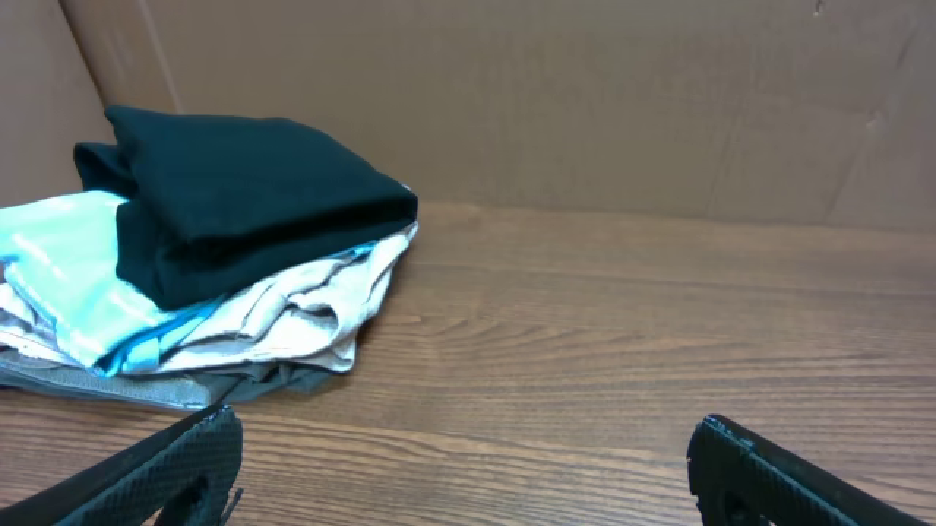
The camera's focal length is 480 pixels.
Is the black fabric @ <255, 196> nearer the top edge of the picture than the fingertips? yes
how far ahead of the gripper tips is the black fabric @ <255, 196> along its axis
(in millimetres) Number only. 250
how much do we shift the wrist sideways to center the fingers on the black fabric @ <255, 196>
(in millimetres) 152 left
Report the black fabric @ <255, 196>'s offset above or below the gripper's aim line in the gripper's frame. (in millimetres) 32 down
